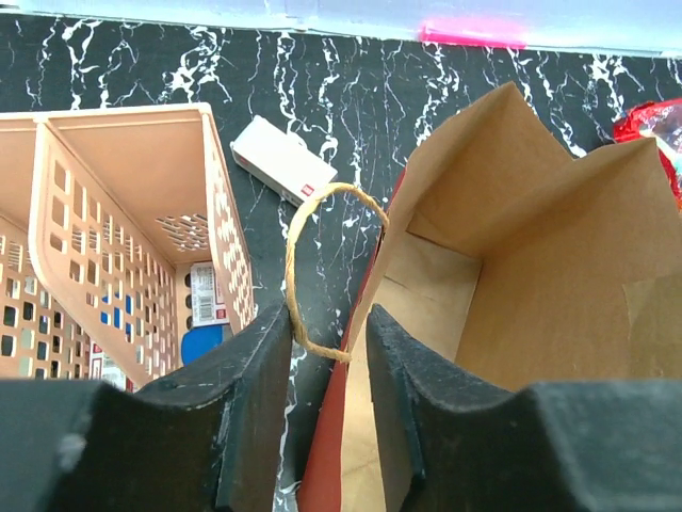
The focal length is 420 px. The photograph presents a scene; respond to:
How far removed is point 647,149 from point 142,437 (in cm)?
28.7

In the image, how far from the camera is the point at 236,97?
0.54 metres

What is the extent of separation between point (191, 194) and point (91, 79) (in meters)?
0.34

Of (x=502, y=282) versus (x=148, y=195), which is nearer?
(x=148, y=195)

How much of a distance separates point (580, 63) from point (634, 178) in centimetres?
48.9

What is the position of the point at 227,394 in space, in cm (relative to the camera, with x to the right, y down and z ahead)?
(-1.8, 2.3, 7.1)

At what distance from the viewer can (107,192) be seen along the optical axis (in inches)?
11.05

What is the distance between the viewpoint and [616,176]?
0.832 feet

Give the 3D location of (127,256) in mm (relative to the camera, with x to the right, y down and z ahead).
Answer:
(-154, -2, 311)

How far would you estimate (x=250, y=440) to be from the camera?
8.3 centimetres

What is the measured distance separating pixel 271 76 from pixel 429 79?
0.719ft

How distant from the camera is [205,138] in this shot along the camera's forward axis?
0.21 meters

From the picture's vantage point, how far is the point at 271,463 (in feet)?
0.36

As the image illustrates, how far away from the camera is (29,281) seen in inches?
12.55

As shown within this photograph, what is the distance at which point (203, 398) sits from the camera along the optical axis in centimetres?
6.6

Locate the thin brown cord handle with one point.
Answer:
(297,221)

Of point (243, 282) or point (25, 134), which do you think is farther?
point (243, 282)

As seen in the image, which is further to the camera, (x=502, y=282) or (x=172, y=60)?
(x=172, y=60)
